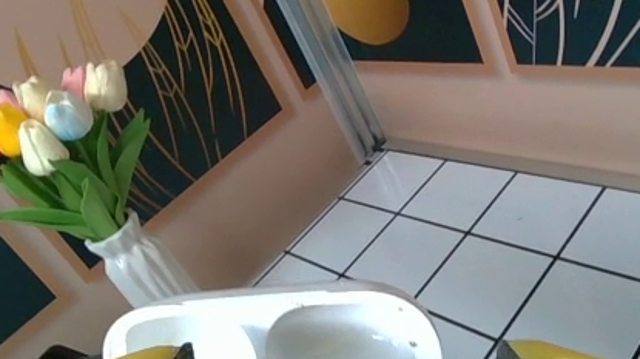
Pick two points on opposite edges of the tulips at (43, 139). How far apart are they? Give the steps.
Real size ≈ 14.7 cm
Edge pixels: (16, 84), (94, 239)
Apparent size = √((94 − 16)² + (239 − 84)²) = 174 px
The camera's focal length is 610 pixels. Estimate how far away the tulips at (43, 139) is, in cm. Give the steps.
Distance = focal length × real size ÷ apparent size = 610 × 14.7 ÷ 174 = 51.5 cm
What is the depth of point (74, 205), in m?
0.52
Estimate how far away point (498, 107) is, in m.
0.69
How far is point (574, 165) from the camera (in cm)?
63.7
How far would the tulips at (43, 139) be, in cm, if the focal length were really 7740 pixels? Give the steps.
Distance = focal length × real size ÷ apparent size = 7740 × 14.7 ÷ 174 = 653.9 cm
